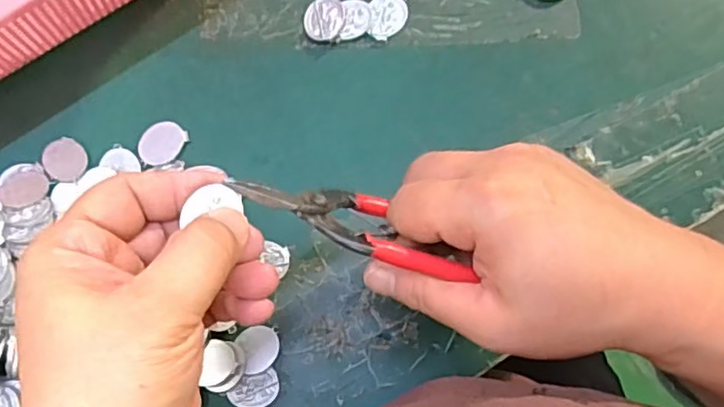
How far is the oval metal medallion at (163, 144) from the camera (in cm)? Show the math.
Opposite edges: (138, 141), (187, 141)
Real size ≈ 2.6 cm
Size in the image = 187 - 138 = 49 px
Focal length ≈ 620 px
Depth = focal length · real size / size in the image = 620 · 2.6 / 49 = 32.9 cm
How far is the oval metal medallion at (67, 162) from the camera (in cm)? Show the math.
Opposite edges: (41, 159), (88, 159)
Real size ≈ 2.4 cm
Size in the image = 88 - 41 = 47 px
Depth = focal length · real size / size in the image = 620 · 2.4 / 47 = 31.7 cm
